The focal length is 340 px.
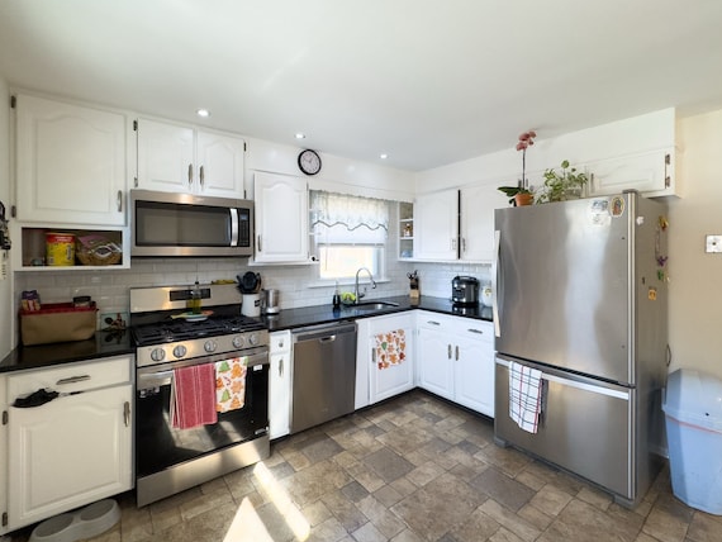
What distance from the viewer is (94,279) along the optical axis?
7.44 ft

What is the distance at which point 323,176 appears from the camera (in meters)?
3.11

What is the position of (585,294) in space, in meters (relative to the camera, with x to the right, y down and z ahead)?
(1.35, 0.13, 2.05)

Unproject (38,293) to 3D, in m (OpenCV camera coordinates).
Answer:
(-2.04, 0.14, 2.09)

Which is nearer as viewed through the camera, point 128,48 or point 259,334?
point 128,48

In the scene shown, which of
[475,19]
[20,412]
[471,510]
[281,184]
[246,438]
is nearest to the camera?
[475,19]

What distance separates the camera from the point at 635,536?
1.78 metres

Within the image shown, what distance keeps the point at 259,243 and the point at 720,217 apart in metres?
3.20

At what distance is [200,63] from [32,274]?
5.64ft

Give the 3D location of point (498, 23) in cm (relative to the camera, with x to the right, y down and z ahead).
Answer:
(56, -101, 134)

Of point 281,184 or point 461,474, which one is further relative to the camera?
point 281,184

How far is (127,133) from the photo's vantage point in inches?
84.6

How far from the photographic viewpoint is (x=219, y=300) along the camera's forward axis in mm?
2698

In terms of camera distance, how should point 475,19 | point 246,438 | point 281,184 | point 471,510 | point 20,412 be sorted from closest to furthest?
point 475,19
point 20,412
point 471,510
point 246,438
point 281,184

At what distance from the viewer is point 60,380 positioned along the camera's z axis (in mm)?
1712

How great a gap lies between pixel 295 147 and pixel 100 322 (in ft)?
6.49

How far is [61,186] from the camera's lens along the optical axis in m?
1.97

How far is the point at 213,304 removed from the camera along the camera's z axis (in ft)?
8.74

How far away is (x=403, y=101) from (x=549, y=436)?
236 centimetres

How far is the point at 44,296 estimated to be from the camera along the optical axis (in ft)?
6.95

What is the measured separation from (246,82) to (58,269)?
5.20 feet

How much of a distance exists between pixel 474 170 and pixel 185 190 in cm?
255

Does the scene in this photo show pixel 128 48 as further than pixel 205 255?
No
